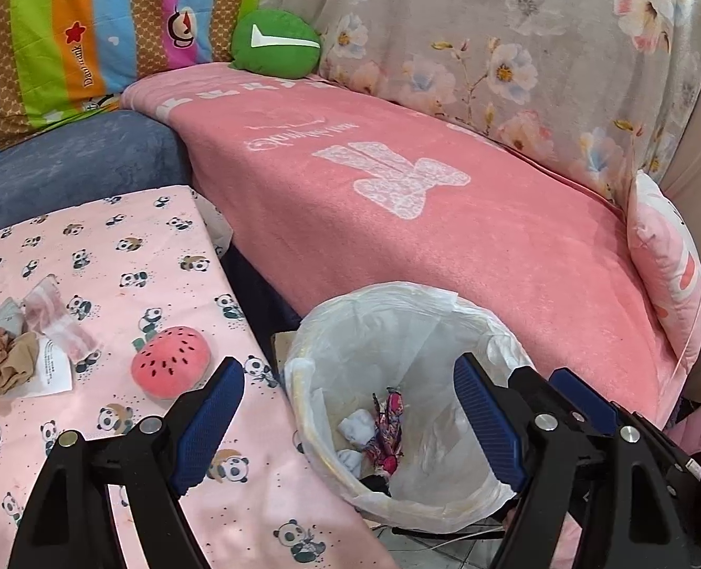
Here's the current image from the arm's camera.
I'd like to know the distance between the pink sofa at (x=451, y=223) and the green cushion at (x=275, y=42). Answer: ~1025 mm.
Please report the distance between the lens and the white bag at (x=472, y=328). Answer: ~360 mm.
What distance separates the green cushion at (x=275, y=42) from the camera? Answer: ~926 mm.
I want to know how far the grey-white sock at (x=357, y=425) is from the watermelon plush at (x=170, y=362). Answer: ~308 mm.
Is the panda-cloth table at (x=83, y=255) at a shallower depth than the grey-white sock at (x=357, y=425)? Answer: Yes.
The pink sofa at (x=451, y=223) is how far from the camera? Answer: ~450 mm.
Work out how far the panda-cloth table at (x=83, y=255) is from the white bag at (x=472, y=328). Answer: ~490 mm.
